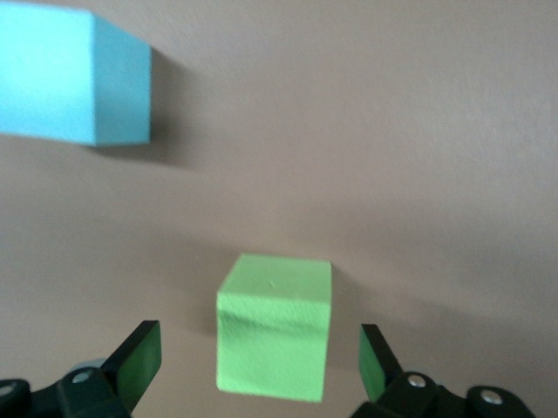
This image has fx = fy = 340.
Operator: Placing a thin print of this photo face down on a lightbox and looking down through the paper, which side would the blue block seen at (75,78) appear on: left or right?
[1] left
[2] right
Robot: 2
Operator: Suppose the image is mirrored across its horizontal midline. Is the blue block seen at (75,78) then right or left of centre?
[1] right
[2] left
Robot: 2
